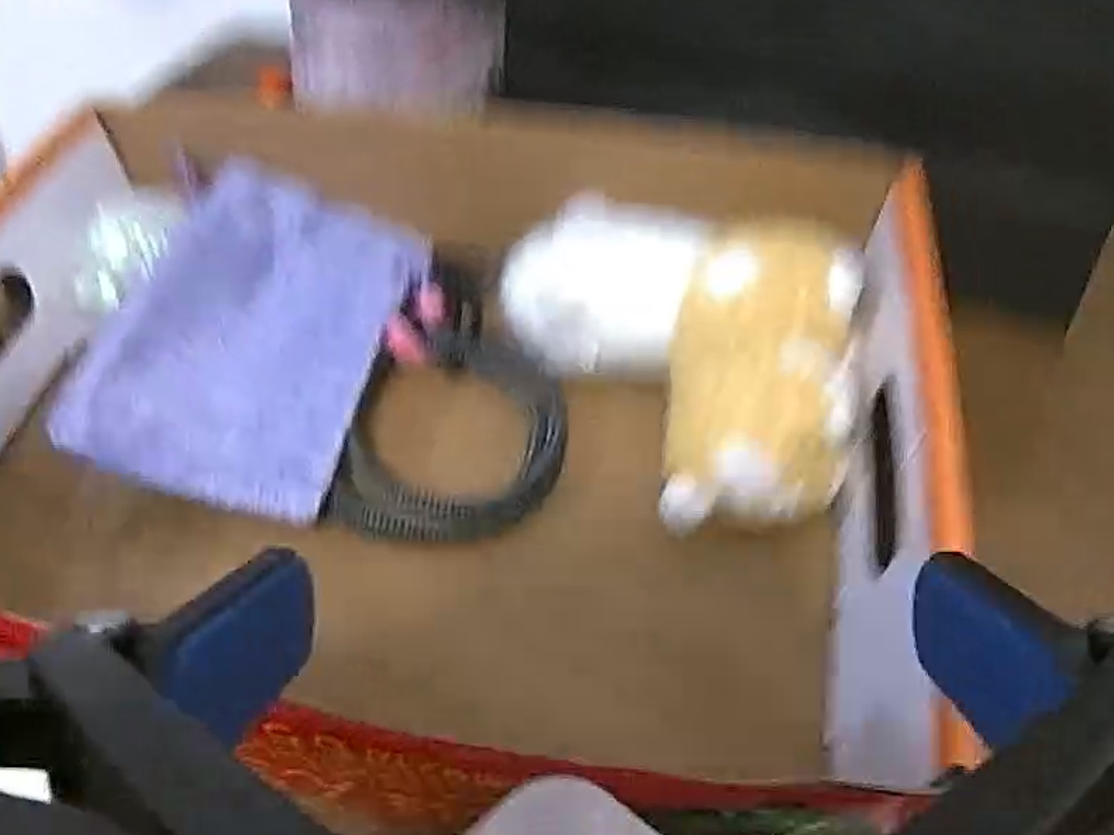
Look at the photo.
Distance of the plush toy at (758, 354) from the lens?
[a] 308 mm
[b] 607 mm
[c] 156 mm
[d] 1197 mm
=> [a]
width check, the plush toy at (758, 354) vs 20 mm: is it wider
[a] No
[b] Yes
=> [b]
